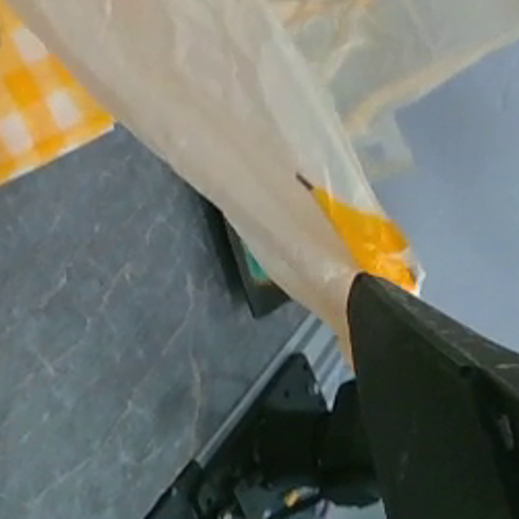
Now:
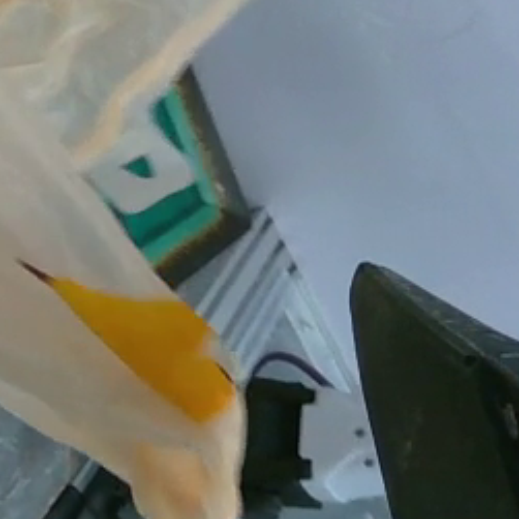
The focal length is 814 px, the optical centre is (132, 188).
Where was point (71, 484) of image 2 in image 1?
[194, 460]
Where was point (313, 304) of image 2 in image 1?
hidden
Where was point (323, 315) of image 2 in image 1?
hidden
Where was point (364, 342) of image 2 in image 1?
on the gripper
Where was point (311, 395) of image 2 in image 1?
hidden
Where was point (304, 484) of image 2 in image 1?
hidden
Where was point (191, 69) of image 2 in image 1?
hidden
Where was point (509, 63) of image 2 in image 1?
out of view
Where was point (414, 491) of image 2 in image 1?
on the gripper
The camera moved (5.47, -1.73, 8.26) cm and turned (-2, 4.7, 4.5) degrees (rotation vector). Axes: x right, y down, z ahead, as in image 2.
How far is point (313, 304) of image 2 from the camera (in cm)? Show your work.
Match in image 1: hidden, so can't triangulate
Estimated depth ≈ 87.1 cm
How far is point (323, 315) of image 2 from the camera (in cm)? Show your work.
Match in image 1: hidden, so can't triangulate
Estimated depth ≈ 87.4 cm
